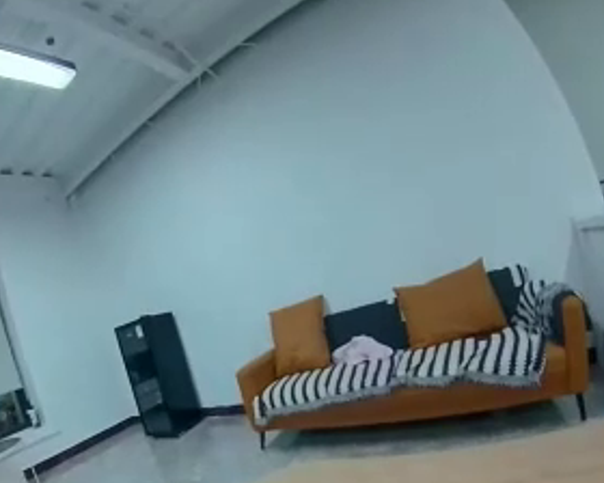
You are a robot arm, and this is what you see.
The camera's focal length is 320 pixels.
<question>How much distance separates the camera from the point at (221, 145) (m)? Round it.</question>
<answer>2.5 meters</answer>
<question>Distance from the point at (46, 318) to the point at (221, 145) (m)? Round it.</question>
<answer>2.2 meters</answer>
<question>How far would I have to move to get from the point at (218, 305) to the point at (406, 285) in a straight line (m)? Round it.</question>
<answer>1.4 meters</answer>
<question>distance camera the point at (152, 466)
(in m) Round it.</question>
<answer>1.6 meters</answer>
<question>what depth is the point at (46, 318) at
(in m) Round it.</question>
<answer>2.3 meters</answer>
